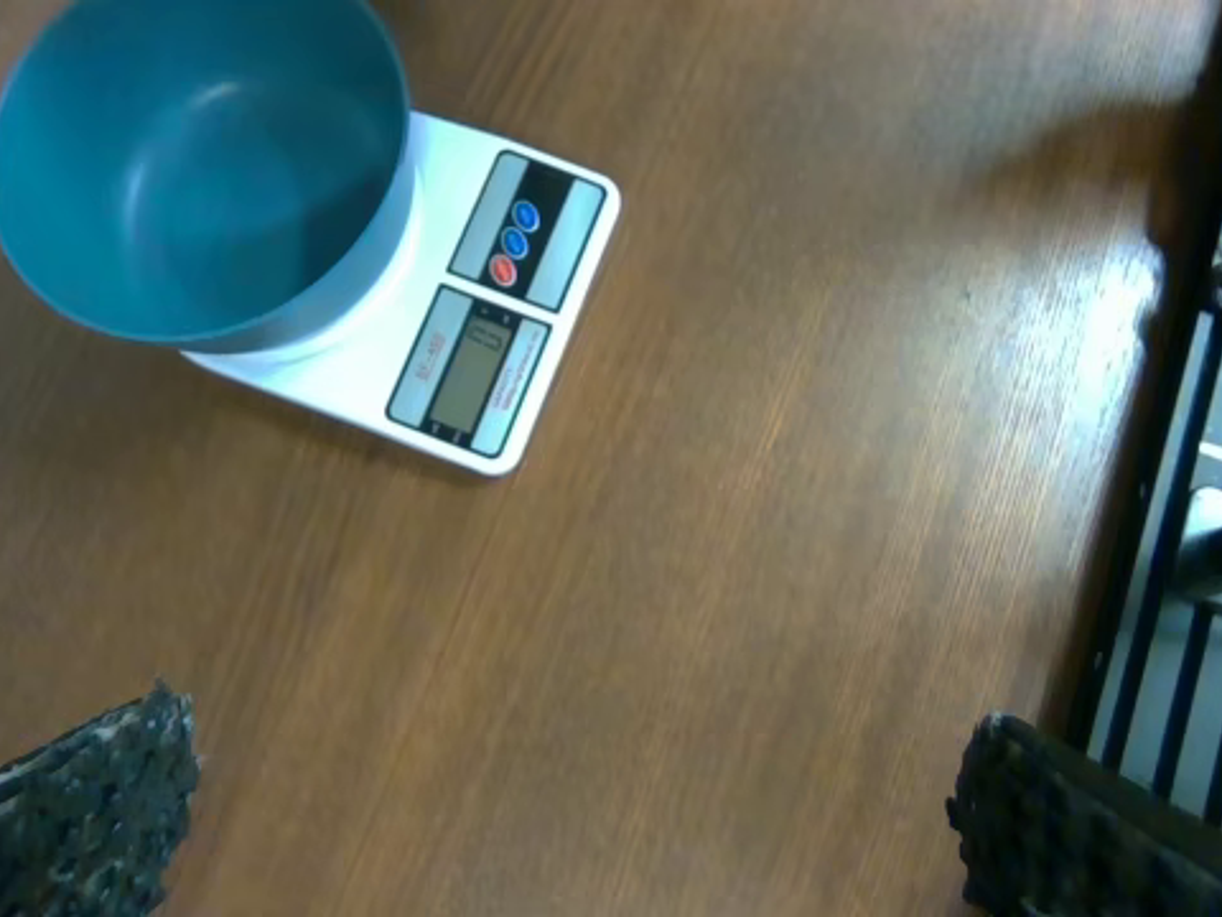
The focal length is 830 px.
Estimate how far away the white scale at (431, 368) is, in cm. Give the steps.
Real size ≈ 15.2 cm
Edges: (348, 420), (466, 127)
Apparent size = √((466 − 348)² + (420 − 127)²) = 316 px
Depth = focal length × real size ÷ apparent size = 830 × 15.2 ÷ 316 = 39.9 cm
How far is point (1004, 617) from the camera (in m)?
0.35
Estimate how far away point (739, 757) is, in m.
0.35
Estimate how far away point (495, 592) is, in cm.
37.2
